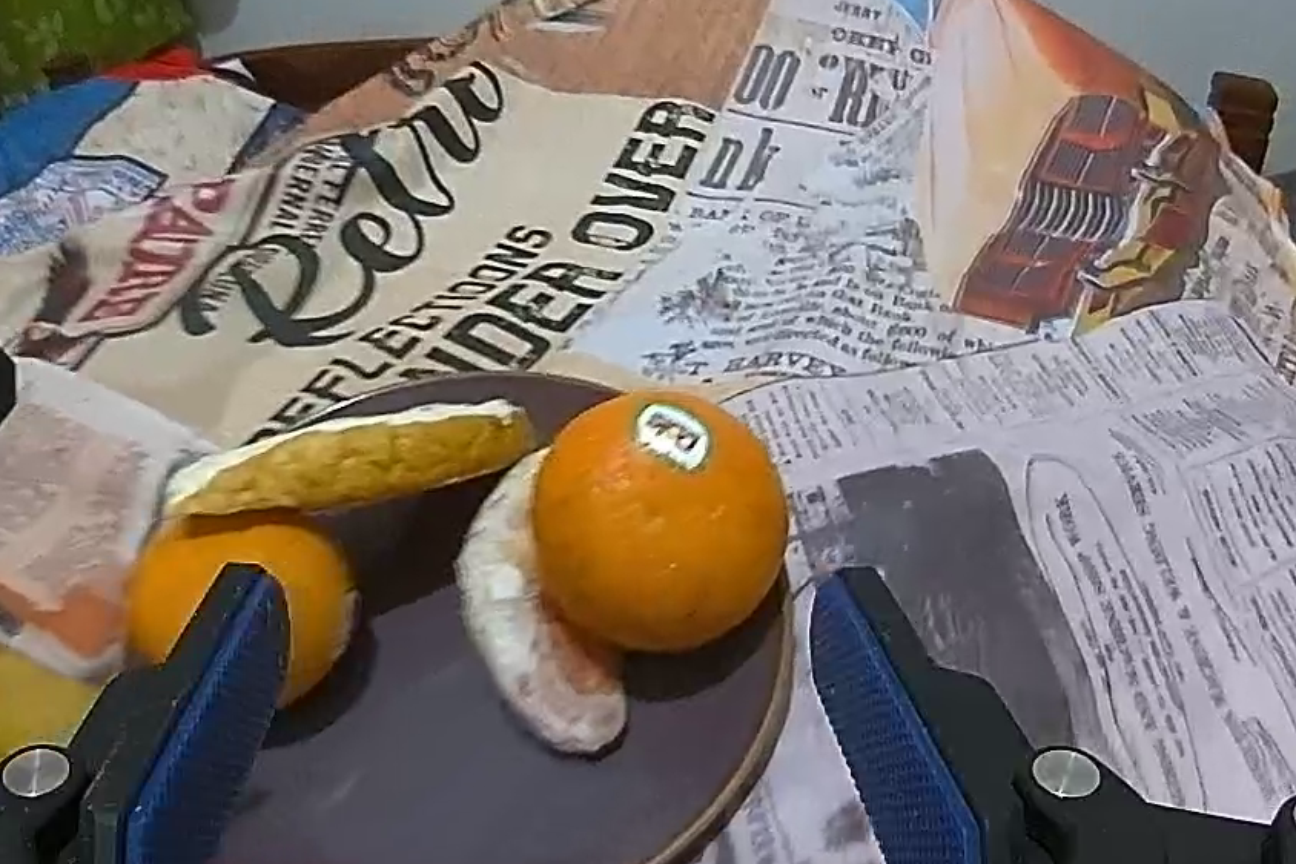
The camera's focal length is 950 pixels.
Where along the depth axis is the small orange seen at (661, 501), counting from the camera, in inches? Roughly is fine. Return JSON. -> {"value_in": 9}
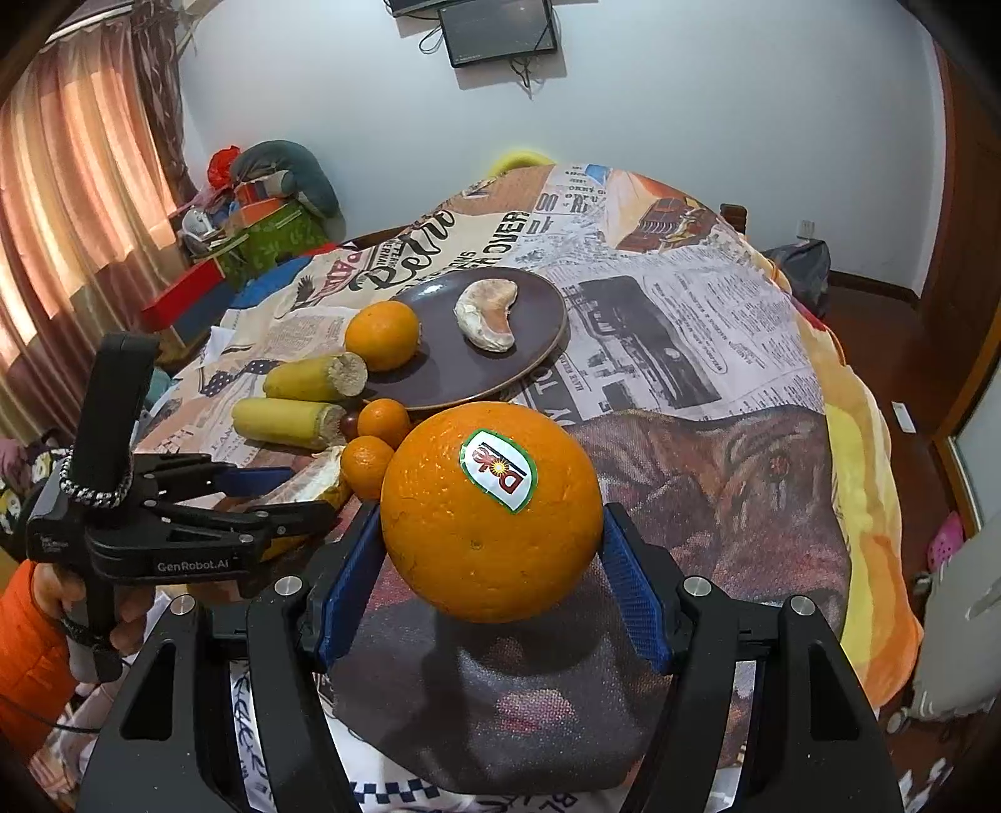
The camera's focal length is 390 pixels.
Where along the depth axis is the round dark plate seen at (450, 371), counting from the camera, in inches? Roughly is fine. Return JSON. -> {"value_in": 12}
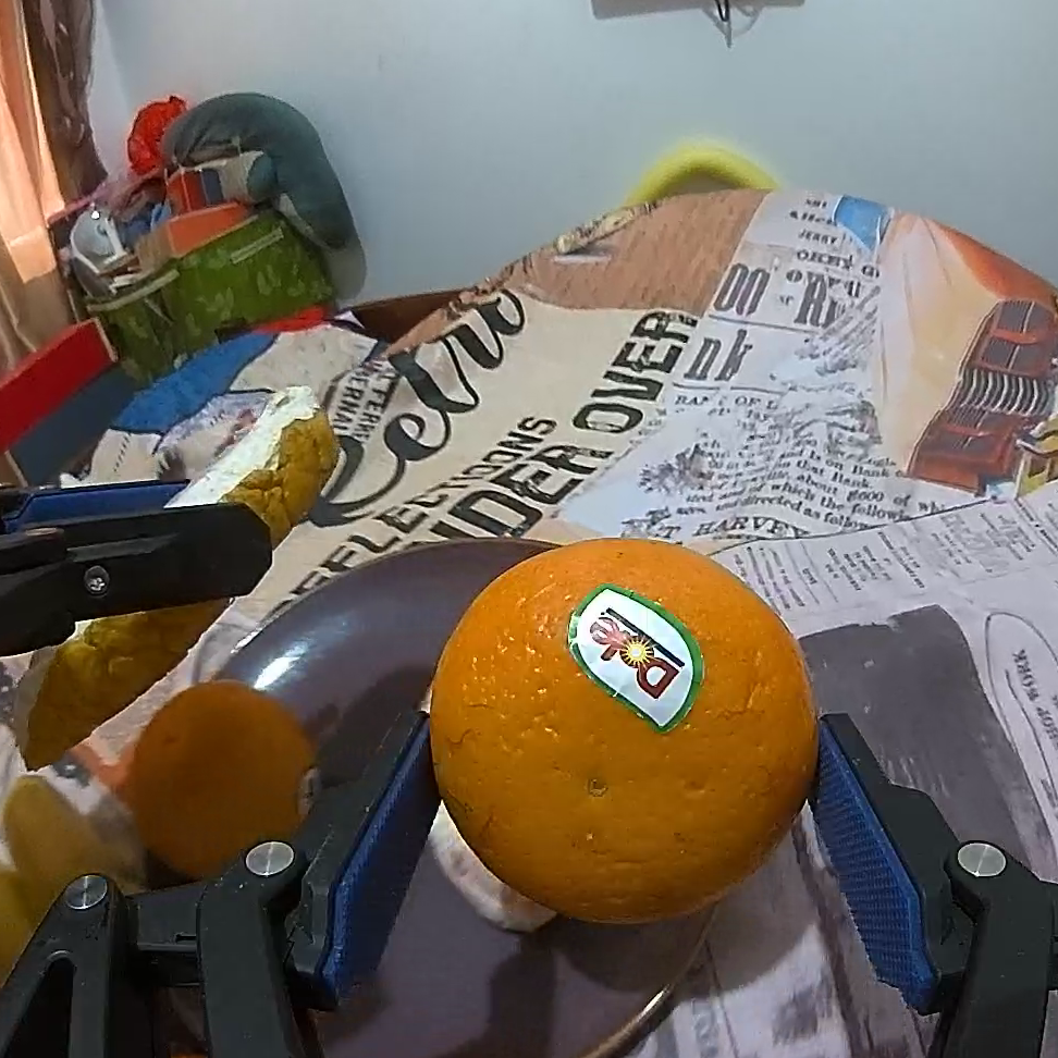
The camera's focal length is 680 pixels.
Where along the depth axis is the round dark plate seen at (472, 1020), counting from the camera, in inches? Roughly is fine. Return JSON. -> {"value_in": 5}
